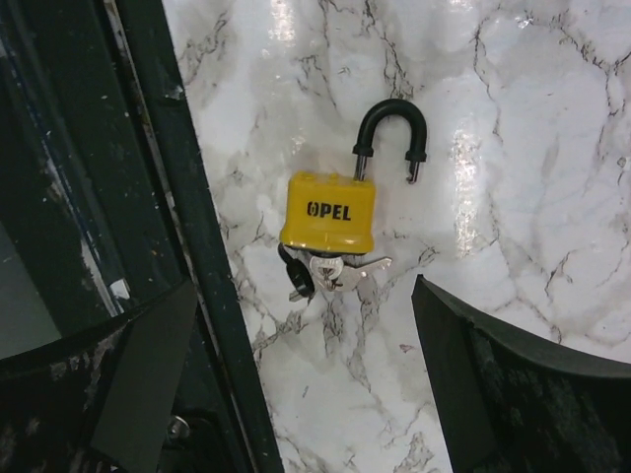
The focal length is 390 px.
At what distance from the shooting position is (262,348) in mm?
275

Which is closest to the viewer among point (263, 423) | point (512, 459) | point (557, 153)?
point (512, 459)

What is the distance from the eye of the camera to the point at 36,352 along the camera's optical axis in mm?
85

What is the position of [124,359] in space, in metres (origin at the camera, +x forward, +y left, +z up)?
(0.095, 0.048, -0.030)

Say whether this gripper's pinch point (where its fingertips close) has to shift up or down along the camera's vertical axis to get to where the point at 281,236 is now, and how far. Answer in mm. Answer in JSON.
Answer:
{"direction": "up", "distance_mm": 21}

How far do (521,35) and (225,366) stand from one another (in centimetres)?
27.9

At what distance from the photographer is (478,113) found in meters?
0.184

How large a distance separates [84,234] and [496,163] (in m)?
0.257

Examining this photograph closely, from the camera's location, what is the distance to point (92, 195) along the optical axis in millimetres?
246

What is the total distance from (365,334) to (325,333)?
1.04 inches

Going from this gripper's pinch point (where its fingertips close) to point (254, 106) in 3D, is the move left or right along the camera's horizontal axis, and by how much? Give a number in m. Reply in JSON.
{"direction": "left", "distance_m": 0.027}

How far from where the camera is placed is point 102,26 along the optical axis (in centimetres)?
20.1

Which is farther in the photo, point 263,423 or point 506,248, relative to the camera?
point 263,423

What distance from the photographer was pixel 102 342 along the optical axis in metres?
0.088

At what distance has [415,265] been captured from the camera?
225mm

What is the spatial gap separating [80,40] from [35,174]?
0.303ft

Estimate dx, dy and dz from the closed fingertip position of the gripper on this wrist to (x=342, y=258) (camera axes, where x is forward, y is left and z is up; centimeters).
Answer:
(8.2, -2.1, 0.8)

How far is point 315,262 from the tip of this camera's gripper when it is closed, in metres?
0.067

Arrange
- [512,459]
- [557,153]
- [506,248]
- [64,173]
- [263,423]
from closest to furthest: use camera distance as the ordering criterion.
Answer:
[512,459]
[557,153]
[506,248]
[64,173]
[263,423]

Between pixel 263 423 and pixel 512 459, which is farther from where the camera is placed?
pixel 263 423

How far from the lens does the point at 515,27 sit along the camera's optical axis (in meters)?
0.167

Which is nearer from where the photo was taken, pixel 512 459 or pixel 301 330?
pixel 512 459

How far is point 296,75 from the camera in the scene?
192 millimetres

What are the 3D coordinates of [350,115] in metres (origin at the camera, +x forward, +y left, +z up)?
(0.195, -0.016, 0.062)

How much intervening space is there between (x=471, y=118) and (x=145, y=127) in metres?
0.178

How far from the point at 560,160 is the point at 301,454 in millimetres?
287

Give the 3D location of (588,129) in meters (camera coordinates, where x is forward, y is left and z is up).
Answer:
(0.178, -0.126, 0.051)
